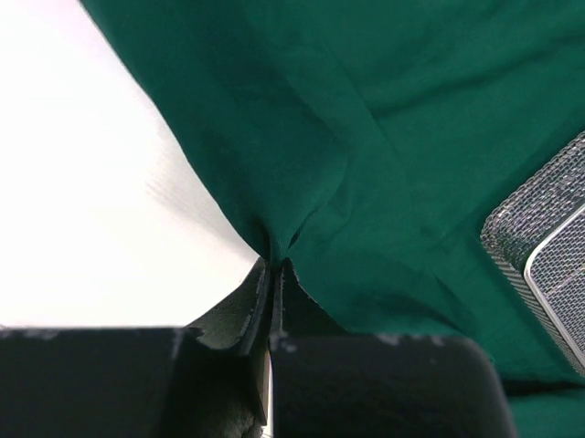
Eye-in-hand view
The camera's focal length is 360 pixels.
depth to point (x=371, y=35)	24.5 cm
point (x=371, y=35) to point (x=85, y=18) dist	18.0 cm
depth at point (x=471, y=185)	29.2 cm
proximity winner point (x=239, y=338) vs point (x=443, y=159)	Point (x=239, y=338)
farther from viewpoint point (x=84, y=17) vs point (x=441, y=205)	Point (x=441, y=205)
